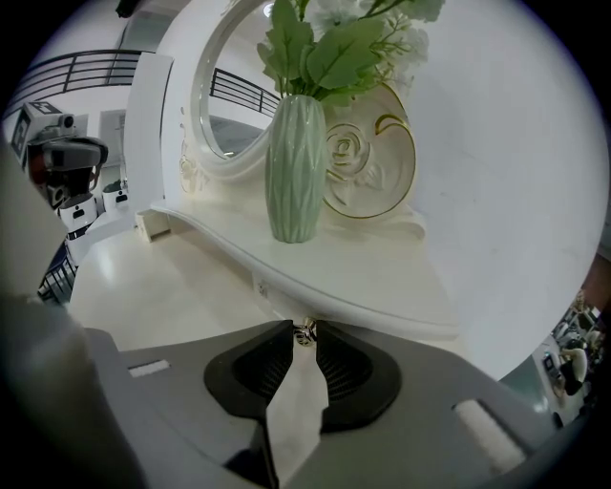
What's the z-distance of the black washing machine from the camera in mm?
I don't see a black washing machine.
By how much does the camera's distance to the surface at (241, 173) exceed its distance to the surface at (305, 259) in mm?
~132 millimetres.
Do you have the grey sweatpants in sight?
No.
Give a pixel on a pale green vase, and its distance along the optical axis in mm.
(297, 163), 99 millimetres
